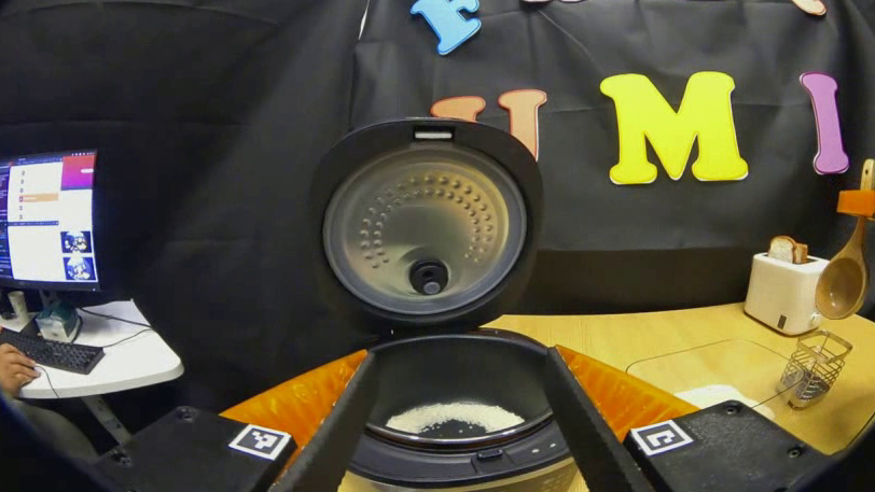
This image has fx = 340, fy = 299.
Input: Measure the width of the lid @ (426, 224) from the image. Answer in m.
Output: About 0.216m, judging by the image.
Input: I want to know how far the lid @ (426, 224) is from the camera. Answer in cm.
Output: It's about 31.4cm away.
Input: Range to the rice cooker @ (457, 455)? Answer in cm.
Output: Around 16.1cm.
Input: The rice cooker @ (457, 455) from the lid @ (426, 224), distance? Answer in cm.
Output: The distance is about 22.2cm.
